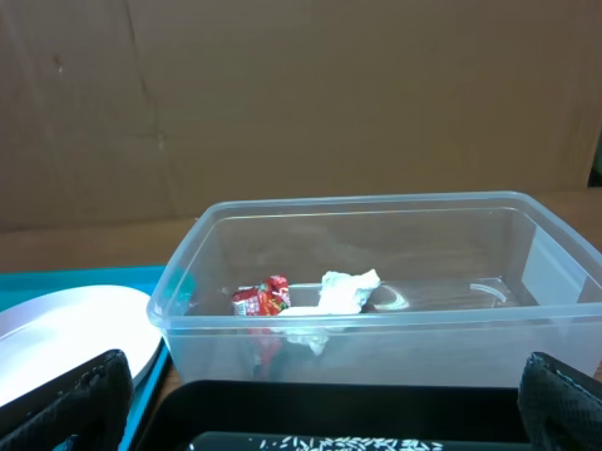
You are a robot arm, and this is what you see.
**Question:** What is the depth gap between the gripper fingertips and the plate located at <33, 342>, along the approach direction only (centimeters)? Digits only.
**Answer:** 21.8

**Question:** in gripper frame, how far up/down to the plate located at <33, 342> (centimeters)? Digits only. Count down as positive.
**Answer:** +18.3

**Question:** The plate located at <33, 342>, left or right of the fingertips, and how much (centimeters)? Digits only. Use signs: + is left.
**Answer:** +26.9

